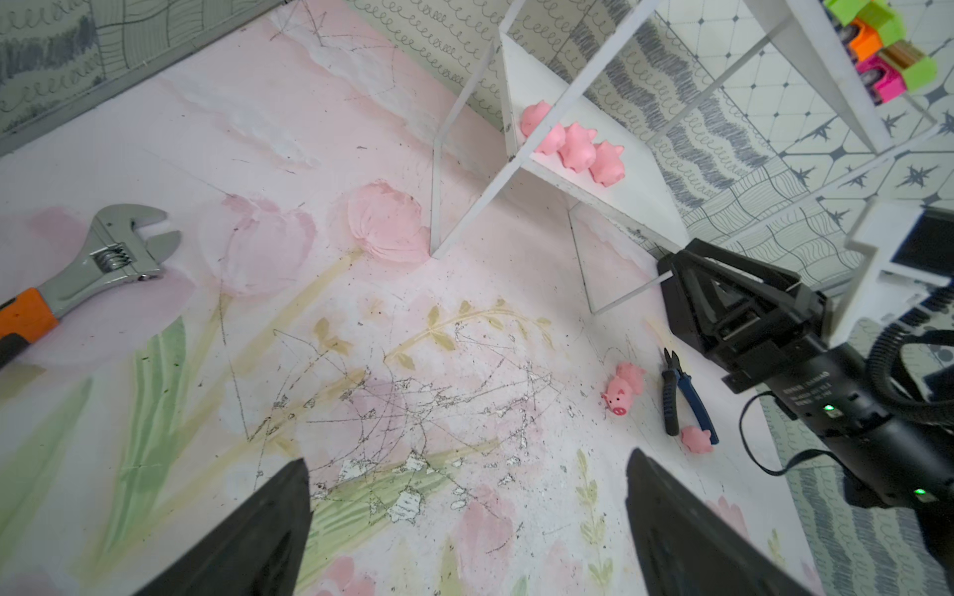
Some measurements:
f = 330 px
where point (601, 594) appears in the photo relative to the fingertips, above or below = below
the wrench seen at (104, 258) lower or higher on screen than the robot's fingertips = higher
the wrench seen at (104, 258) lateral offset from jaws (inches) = left by 9.8
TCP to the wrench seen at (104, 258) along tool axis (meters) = 0.149
